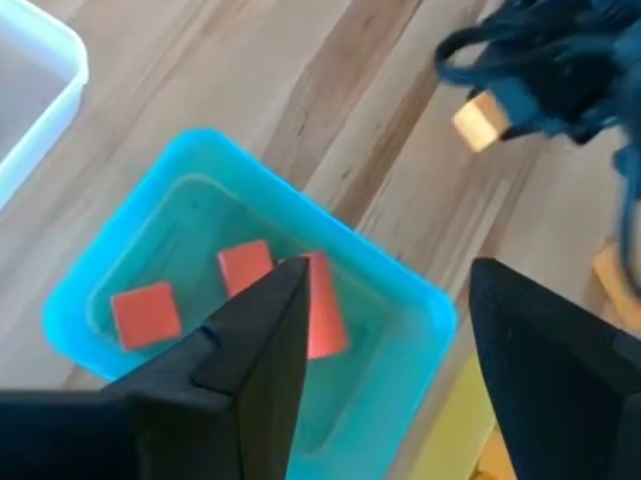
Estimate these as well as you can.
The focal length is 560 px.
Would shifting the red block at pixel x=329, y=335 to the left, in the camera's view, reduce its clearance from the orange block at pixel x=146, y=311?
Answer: yes
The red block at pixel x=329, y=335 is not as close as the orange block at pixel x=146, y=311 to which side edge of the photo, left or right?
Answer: left
